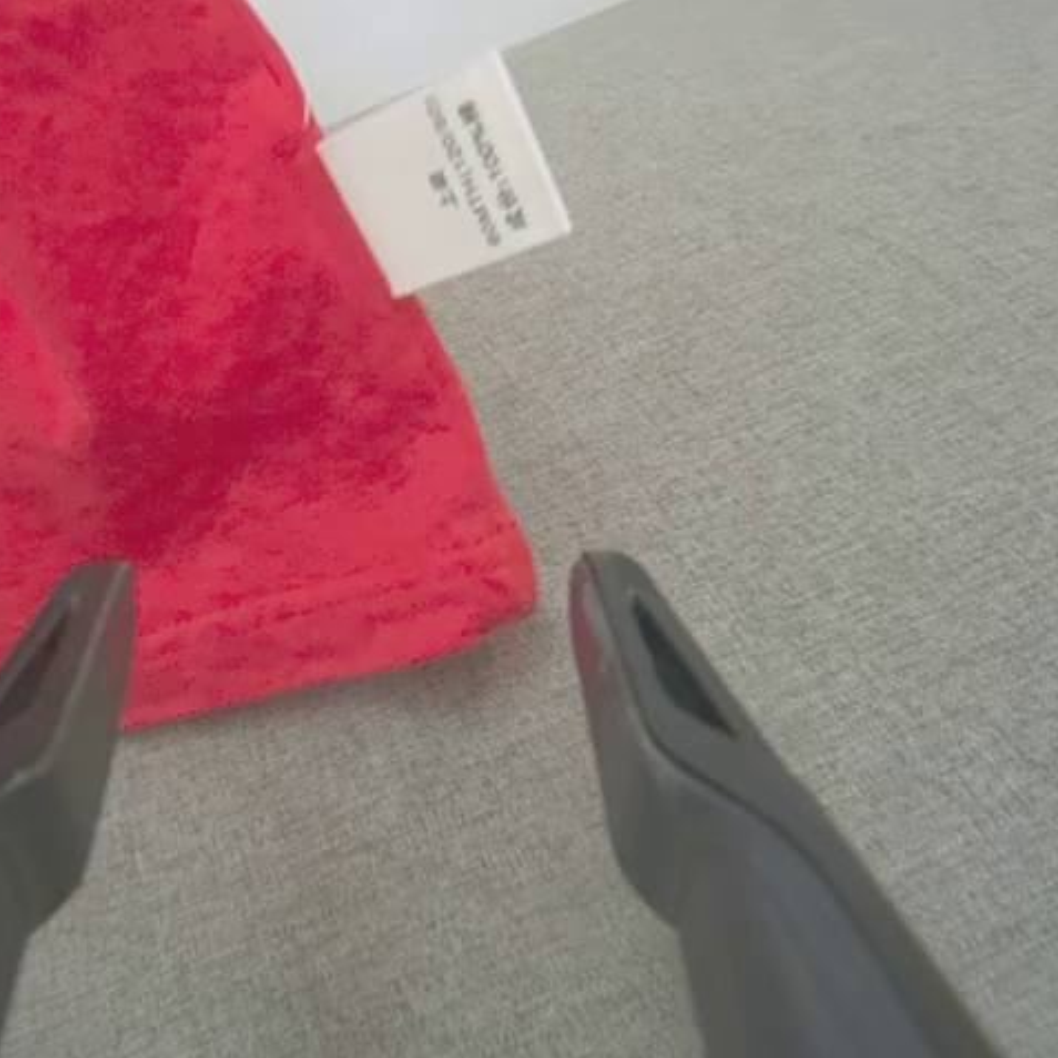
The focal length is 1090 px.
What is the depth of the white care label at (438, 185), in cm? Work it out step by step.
Real span: about 2.9 cm
Opposite edges: (358, 222), (538, 140)
Span in pixels = sqrt((538 - 358)^2 + (222 - 140)^2) = 198 px
Depth = focal length * real span / span in pixels = 1090 * 2.9 / 198 = 16.0 cm
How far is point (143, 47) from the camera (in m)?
0.160
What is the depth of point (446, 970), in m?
0.163
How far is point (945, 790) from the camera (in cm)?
16.3
